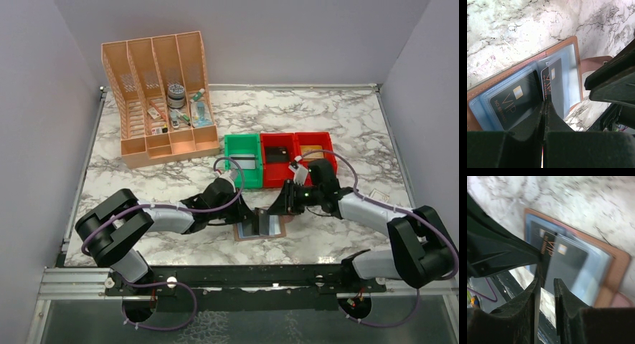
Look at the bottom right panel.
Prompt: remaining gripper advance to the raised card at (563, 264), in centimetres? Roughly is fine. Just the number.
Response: 3

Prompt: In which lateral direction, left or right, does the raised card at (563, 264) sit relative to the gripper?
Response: right

